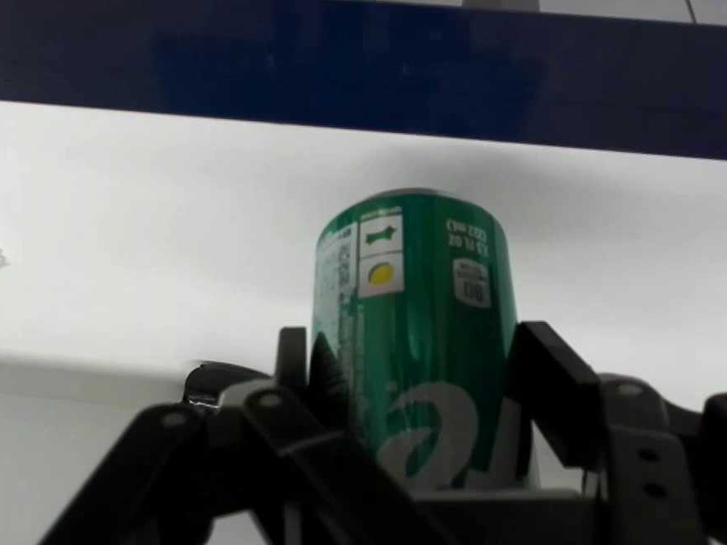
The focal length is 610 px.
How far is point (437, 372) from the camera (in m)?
0.137
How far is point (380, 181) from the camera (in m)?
0.231
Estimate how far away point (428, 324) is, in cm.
14.2
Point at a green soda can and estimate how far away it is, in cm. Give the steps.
Location: (425, 273)
Endpoints: (326, 339), (511, 339)
Size in the image = 511 - 326 = 185 px
Actual size ≈ 4.5 cm
Distance from the camera = focal length · actual size / size in the image = 610 · 4.5 / 185 = 14.8 cm
